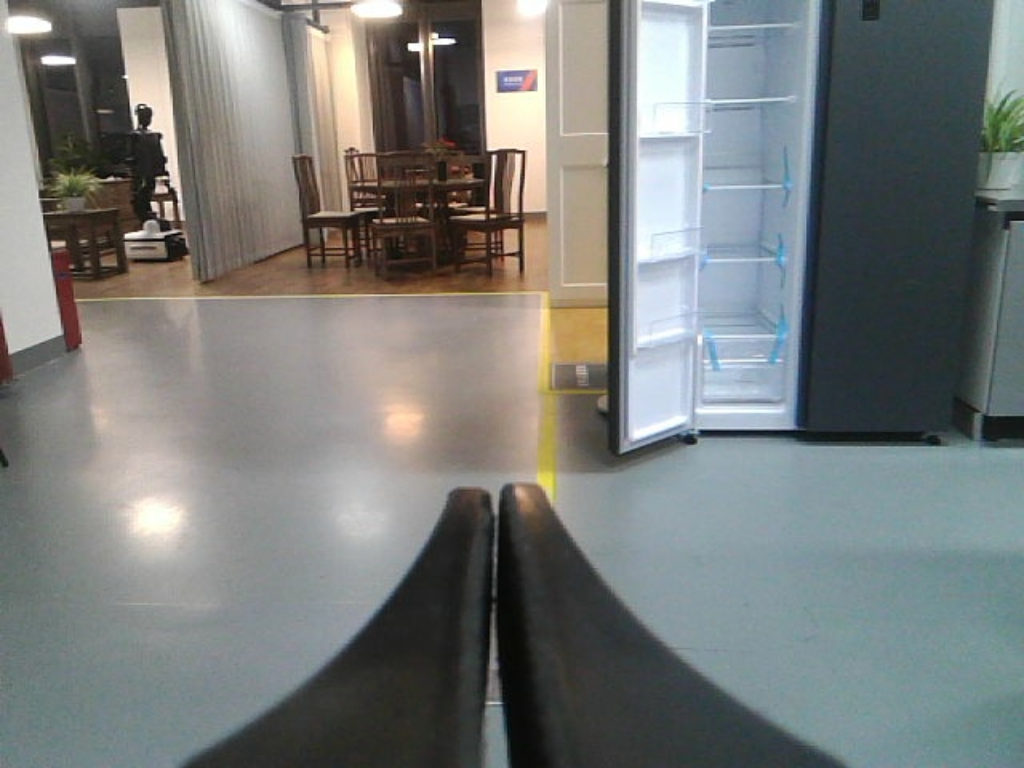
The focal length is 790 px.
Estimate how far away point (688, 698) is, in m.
0.067
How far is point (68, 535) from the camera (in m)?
2.215
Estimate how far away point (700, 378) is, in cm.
260.1
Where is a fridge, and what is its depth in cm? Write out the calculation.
Location: (794, 136)
Opposite edges: (611, 225), (971, 227)
Apparent size = √((971 − 611)² + (227 − 225)²) = 360 px
Real size ≈ 113.9 cm
Depth = focal length × real size ÷ apparent size = 790 × 113.9 ÷ 360 = 249.9 cm
